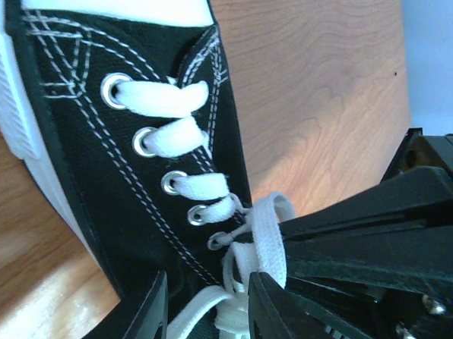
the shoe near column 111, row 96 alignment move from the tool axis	1 inch to the left, 2 inches up
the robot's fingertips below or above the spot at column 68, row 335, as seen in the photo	above
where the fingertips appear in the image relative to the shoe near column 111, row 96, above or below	below
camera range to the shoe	3 inches
